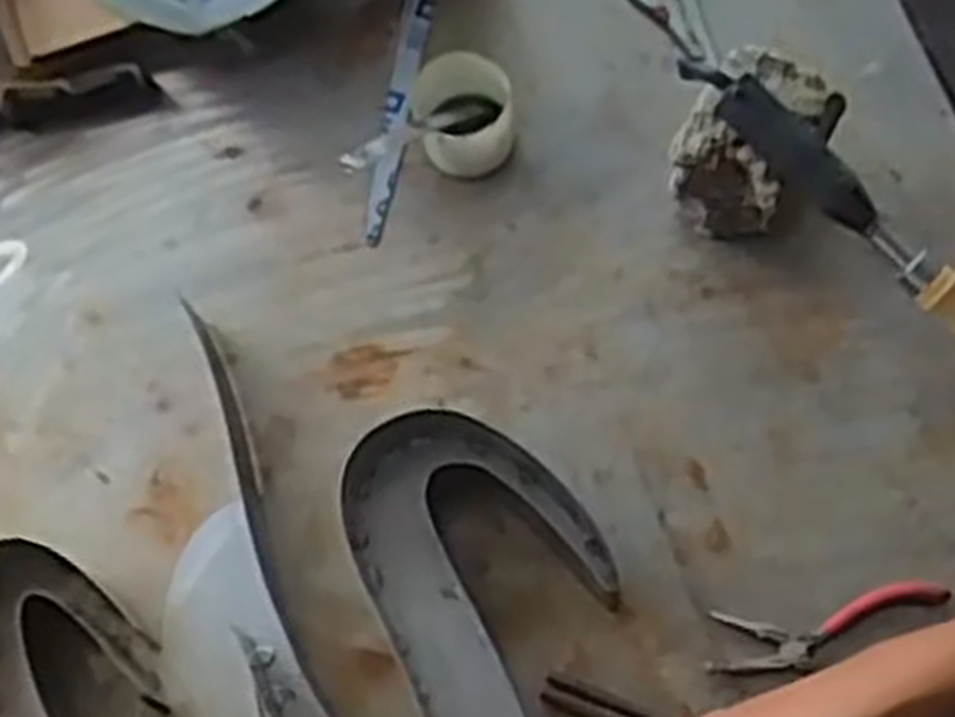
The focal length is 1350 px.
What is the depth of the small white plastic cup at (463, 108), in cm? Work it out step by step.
Edges: (463, 51), (463, 180)
Real size ≈ 9.0 cm
Size in the image = 180 - 51 = 129 px
Depth = focal length · real size / size in the image = 1350 · 9.0 / 129 = 94.2 cm
